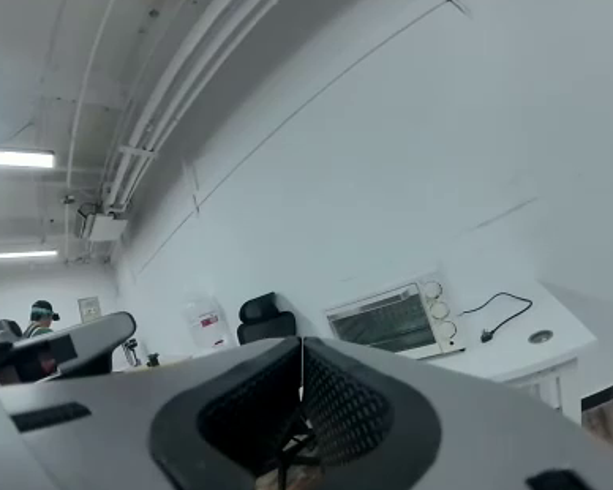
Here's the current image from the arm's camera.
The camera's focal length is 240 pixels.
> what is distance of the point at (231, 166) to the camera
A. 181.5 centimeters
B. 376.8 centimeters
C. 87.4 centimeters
A.
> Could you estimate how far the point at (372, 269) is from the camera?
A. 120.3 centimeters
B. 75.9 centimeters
A.
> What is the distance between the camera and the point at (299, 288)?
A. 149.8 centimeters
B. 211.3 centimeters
A.
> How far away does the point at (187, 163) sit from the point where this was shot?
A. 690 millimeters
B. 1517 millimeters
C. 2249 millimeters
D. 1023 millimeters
C.
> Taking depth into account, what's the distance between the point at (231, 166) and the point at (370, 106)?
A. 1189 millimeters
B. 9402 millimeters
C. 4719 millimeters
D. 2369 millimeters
A.
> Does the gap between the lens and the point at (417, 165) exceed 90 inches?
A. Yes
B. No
B.
